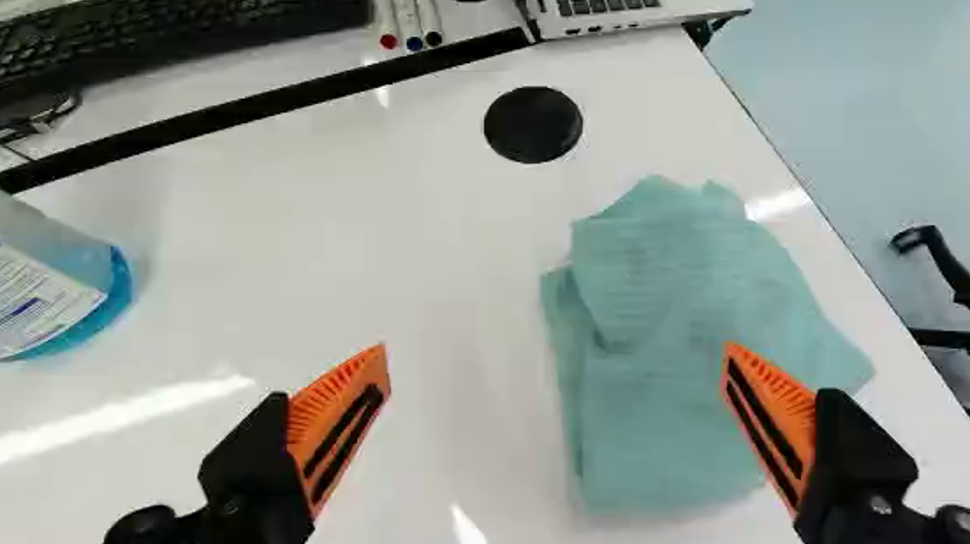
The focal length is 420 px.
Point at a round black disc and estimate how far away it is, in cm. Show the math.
Location: (534, 124)
Opposite edges: (483, 125), (581, 125)
Size in the image = 581 - 483 = 98 px
Physical size: about 8.9 cm
Distance from the camera = focal length * physical size / size in the image = 420 * 8.9 / 98 = 38.1 cm
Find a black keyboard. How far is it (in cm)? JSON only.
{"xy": [236, 20], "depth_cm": 40.1}
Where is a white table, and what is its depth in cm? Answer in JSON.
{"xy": [377, 266], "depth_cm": 32.3}
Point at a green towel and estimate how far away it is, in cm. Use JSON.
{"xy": [683, 335], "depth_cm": 24.5}
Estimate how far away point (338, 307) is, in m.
0.310
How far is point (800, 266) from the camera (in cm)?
32.4
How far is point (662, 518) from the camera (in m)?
0.253
